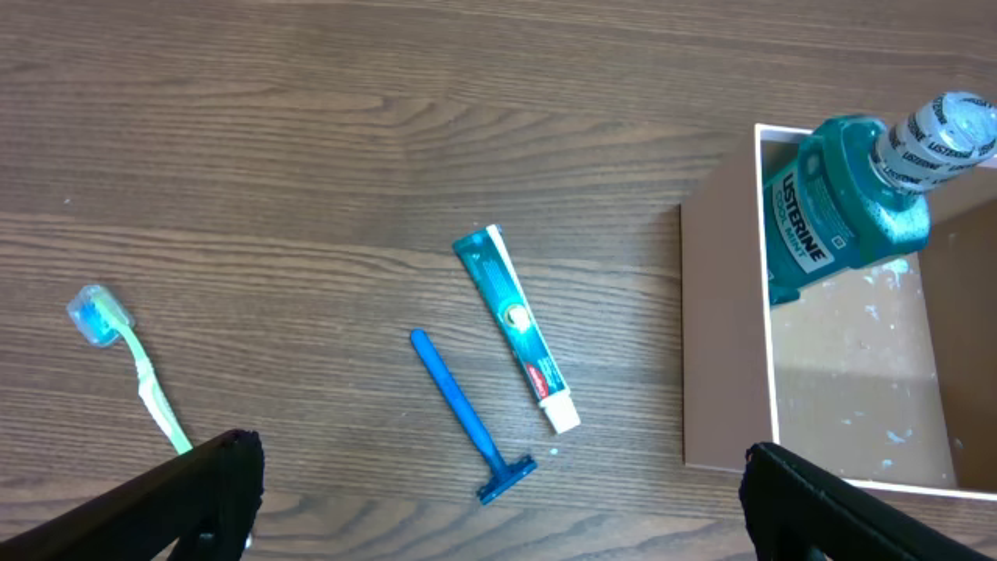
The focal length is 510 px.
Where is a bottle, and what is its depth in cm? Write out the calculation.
Pixel: (846, 203)
Endpoints: (847, 115), (902, 254)
Span in pixels = √((902 - 847)² + (254 - 115)²) = 149 px
Physical span ≈ 7.0 cm
Depth = focal length · physical span / span in pixels = 510 · 7.0 / 149 = 24.0 cm
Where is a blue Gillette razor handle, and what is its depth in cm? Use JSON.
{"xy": [507, 474], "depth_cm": 29.9}
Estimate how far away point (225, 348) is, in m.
0.319
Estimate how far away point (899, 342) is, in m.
0.351
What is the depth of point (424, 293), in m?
0.339
